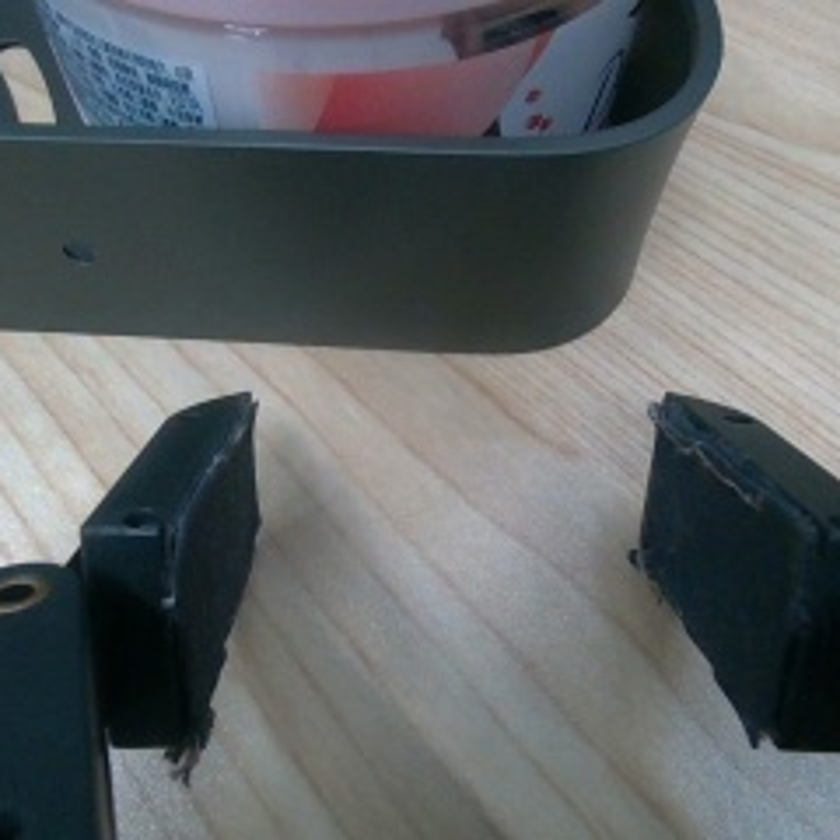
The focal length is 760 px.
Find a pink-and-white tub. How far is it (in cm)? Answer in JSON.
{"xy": [337, 68], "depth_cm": 8.6}
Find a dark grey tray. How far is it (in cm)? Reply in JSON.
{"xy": [250, 225], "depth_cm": 10.3}
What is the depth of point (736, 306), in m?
0.129
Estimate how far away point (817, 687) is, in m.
0.065
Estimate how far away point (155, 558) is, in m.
0.063
